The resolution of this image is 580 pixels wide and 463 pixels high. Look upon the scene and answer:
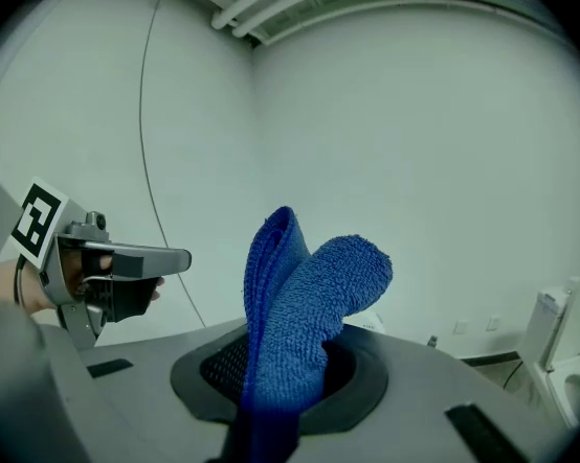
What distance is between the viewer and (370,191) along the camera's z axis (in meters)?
0.835

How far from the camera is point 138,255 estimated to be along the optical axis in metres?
0.106

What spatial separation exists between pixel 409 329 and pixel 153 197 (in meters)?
1.542

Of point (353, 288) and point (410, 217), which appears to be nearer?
point (353, 288)

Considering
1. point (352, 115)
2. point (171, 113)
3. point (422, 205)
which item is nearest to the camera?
point (171, 113)

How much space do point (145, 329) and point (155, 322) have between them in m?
0.053

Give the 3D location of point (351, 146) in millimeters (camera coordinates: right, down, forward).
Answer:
(358, -496, 845)

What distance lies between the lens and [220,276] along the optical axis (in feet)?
2.527

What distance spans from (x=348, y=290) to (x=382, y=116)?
3.551 feet

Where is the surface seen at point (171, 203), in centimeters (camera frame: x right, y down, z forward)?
(-49.9, -12.6, 56.9)

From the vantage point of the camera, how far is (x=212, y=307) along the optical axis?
70.2 cm

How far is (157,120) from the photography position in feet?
1.602

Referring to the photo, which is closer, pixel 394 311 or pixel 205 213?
pixel 205 213

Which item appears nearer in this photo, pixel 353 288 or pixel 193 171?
pixel 353 288

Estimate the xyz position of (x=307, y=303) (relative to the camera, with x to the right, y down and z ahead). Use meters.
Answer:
(0.008, 0.031, 0.064)

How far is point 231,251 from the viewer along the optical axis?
0.853 meters

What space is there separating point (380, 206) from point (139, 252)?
0.967 metres

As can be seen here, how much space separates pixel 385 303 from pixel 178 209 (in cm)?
123.4

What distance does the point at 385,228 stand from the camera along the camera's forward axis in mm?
818

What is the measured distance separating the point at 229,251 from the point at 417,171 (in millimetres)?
1113

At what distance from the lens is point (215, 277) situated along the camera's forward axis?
741 mm

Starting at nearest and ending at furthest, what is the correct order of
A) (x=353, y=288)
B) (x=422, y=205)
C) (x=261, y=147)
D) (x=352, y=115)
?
(x=353, y=288)
(x=422, y=205)
(x=352, y=115)
(x=261, y=147)

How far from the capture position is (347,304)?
0.221 feet
